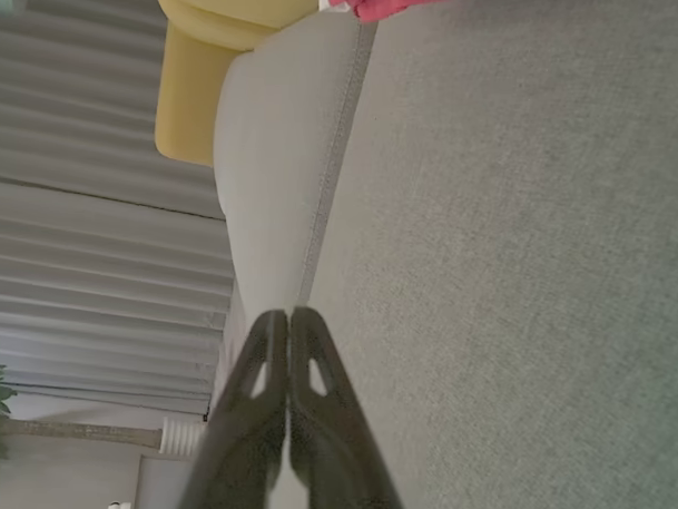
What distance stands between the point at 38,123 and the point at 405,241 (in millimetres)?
3943

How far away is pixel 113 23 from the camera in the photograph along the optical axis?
11.476 ft

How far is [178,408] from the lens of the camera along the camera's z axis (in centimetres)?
442.6

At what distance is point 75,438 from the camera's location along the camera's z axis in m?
3.53

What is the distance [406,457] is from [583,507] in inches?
3.71

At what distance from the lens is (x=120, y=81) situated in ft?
11.82

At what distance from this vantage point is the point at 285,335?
94 mm

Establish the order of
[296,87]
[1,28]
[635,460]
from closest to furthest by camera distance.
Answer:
[635,460] < [296,87] < [1,28]

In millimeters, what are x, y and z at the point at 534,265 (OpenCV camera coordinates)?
(66, 4, 193)

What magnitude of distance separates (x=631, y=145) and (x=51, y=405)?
454.0cm

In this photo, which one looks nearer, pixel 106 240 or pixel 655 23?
pixel 655 23

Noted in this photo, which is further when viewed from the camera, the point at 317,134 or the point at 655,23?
the point at 317,134

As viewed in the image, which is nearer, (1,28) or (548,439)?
(548,439)

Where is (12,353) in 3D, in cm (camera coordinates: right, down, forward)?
(-248.8, 75.3, 391.1)

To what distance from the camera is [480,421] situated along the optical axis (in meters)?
0.20

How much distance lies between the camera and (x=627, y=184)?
165 millimetres

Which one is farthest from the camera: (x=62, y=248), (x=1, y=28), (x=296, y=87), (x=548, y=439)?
(x=62, y=248)

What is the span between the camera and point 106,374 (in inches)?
163.58

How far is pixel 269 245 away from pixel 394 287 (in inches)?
20.46

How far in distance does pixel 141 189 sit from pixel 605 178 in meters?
3.98

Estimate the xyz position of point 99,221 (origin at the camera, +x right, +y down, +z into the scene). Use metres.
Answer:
(-1.726, -0.244, 3.812)

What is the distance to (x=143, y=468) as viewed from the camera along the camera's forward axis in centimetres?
314.1
